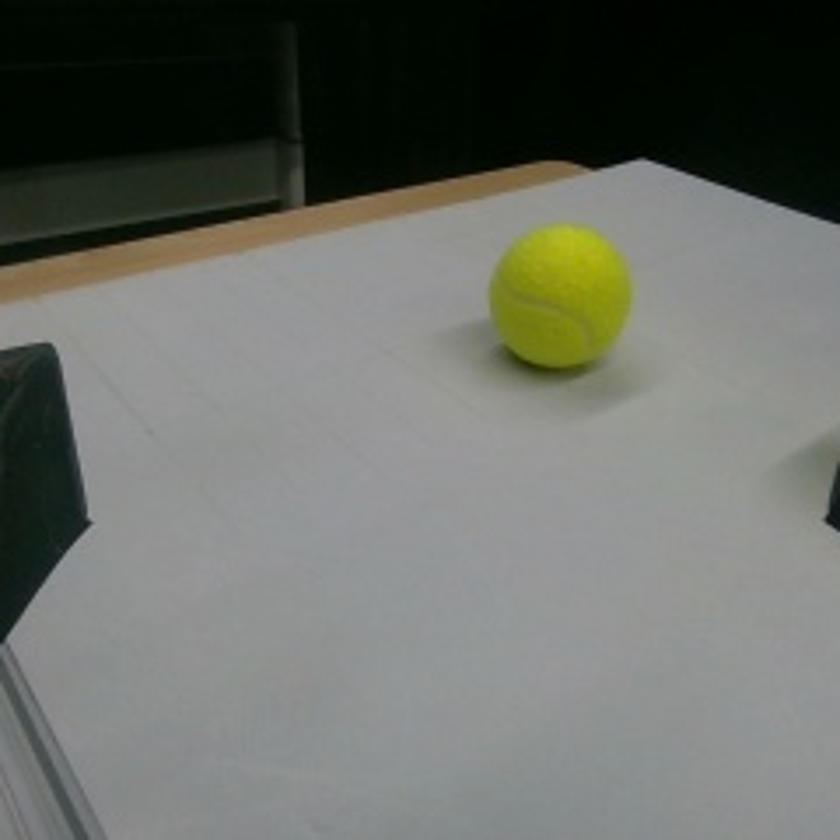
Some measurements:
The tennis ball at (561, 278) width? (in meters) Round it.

0.06 meters wide.

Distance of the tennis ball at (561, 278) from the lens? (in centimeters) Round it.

Around 33 centimeters.

